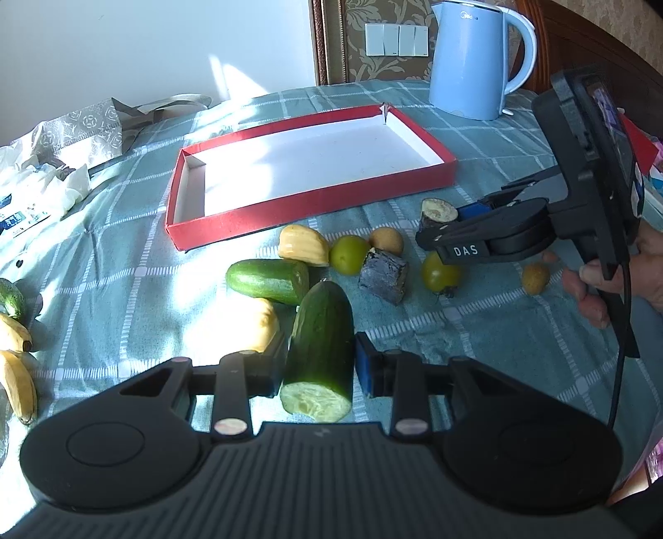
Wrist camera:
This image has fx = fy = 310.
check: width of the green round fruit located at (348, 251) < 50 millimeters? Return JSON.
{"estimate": true}
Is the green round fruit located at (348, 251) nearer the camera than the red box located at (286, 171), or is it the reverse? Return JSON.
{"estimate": "green round fruit"}
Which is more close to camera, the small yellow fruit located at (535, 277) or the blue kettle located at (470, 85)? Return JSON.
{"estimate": "small yellow fruit"}
